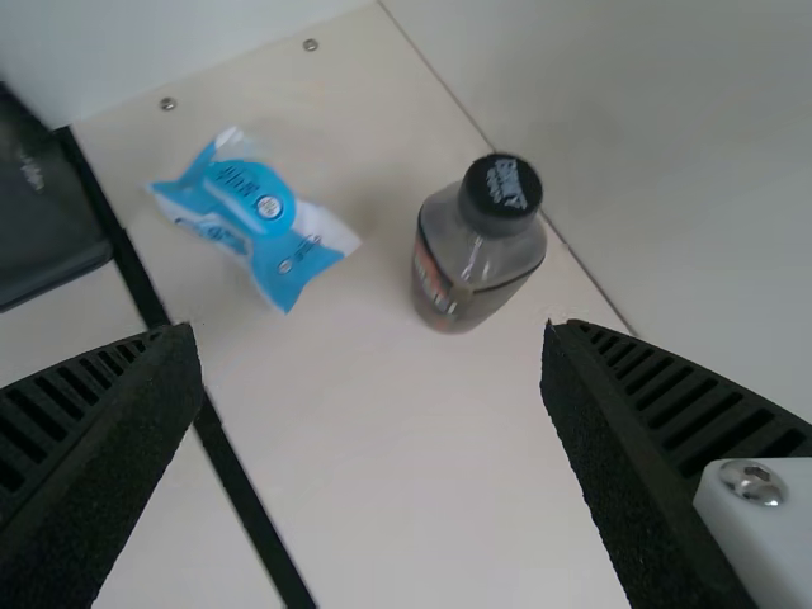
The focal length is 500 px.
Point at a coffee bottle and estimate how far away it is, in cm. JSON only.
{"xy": [476, 246], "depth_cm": 25.9}
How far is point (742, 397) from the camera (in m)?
0.080
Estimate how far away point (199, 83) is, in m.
0.440
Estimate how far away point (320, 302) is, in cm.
38.3
